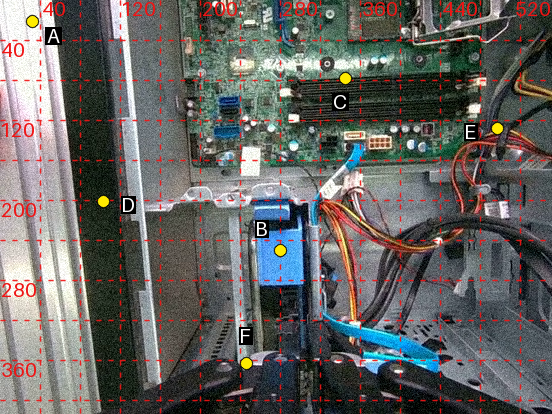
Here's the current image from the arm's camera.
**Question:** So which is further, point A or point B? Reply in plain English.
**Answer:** That would be point A.

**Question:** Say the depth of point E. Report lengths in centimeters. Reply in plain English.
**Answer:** Somewhere near 26.6 centimeters.

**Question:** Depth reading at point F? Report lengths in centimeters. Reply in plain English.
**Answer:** It's about 17.1 centimeters away.

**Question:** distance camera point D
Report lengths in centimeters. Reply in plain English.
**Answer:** About 14.4 centimeters.

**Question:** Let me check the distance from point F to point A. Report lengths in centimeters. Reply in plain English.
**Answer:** The distance is about 35.0 centimeters.

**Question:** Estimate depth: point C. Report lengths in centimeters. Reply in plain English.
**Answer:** 28.2 centimeters, roughly.

